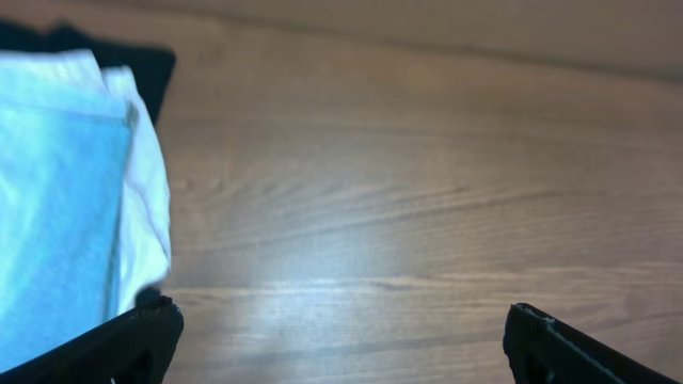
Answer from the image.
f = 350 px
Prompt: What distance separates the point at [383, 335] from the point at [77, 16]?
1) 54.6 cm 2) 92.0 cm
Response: 1

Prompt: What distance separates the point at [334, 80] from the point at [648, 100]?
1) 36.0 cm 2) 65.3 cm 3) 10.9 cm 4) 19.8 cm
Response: 2

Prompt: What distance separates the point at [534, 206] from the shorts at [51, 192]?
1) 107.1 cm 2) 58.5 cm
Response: 2

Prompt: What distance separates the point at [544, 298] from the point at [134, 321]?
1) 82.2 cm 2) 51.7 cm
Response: 2

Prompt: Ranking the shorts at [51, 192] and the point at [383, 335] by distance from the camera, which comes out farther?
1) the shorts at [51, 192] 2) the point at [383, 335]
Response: 2

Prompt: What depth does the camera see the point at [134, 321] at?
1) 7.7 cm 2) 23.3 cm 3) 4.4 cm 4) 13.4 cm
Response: 1

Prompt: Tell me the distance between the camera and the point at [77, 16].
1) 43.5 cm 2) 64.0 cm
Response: 1

